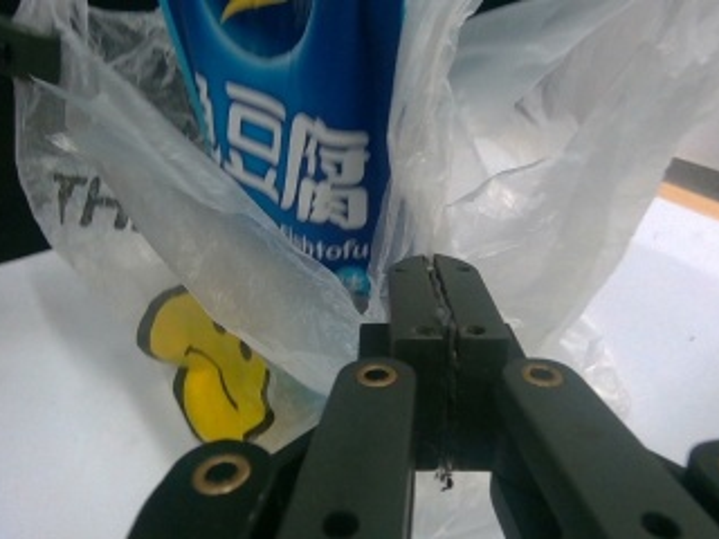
Euclidean distance the surface at 302,454 to the surface at 122,421 (inches) = 9.6
more distant of the surface at 302,454 / the surface at 12,66 = surface at 12,66
deeper of the surface at 122,421 and the surface at 371,223 = surface at 122,421
the surface at 320,77 depth value (inches) = 4.6
